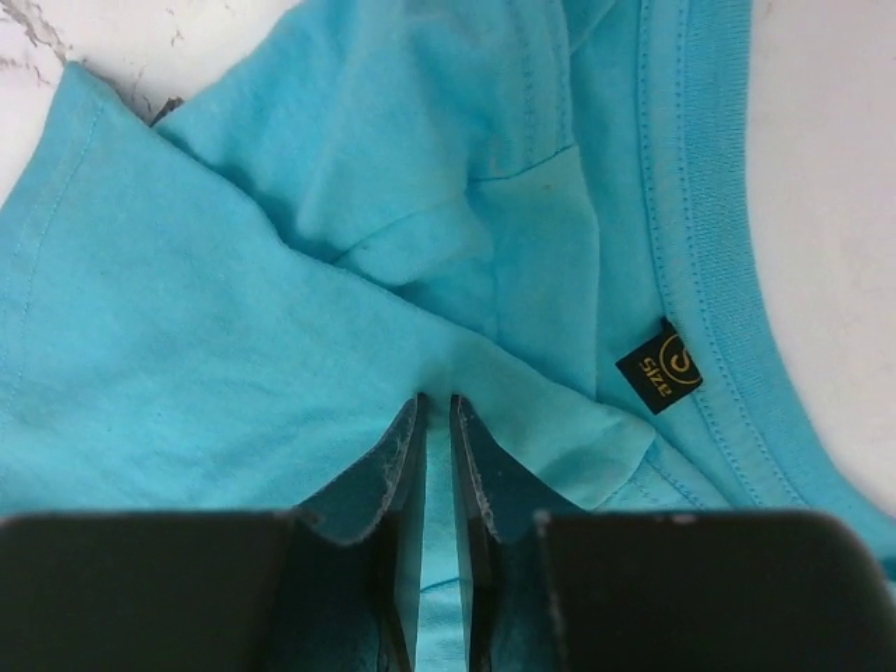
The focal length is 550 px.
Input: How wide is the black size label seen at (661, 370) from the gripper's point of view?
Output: Something like 1.5 centimeters.
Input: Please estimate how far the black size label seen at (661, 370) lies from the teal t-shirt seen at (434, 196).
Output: ~7.1 centimeters
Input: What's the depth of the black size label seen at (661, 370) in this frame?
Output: Around 13.7 centimeters.
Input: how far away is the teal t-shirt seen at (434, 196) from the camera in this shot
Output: I'd estimate 13.1 centimeters.
